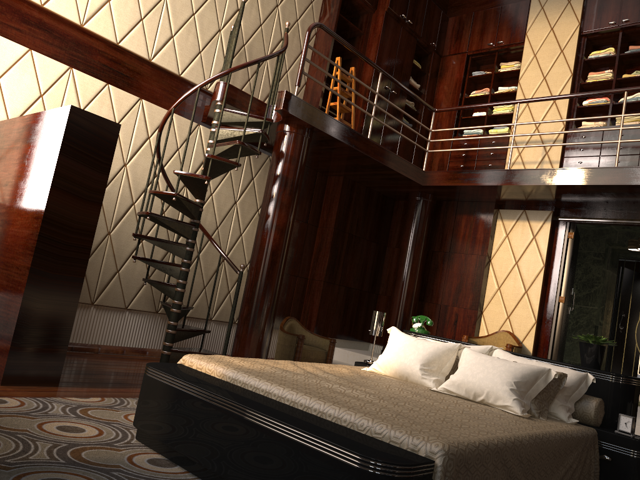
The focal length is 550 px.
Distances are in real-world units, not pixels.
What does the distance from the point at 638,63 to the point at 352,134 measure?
10.9 feet

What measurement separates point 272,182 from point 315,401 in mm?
2905

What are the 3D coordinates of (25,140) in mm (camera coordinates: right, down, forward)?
(-1821, -617, 3432)

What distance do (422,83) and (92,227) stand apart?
5135 mm

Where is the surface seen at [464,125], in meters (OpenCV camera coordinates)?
(1.83, -1.45, 7.01)

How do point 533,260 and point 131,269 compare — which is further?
point 533,260

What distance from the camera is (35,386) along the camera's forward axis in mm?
3027

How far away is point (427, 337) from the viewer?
13.0ft

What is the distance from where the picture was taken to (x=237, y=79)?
5.42 m

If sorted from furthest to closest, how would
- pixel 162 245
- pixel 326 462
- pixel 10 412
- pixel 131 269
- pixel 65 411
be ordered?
pixel 131 269, pixel 162 245, pixel 65 411, pixel 10 412, pixel 326 462

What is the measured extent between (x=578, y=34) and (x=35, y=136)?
18.1 ft

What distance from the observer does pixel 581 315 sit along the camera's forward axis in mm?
6911

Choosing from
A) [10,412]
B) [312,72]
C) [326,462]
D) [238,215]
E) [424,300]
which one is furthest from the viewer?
[424,300]

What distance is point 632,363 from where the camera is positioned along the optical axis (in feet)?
22.0

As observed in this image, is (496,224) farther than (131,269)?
Yes

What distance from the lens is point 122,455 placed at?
2170mm

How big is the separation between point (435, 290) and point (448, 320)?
0.38m

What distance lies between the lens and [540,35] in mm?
6323

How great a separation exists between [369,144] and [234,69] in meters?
1.62

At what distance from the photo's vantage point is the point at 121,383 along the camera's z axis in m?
3.53

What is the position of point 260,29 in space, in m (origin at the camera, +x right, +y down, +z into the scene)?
(-0.60, -2.13, 5.59)

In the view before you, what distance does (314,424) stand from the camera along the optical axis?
6.19 feet

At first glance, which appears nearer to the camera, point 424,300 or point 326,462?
point 326,462
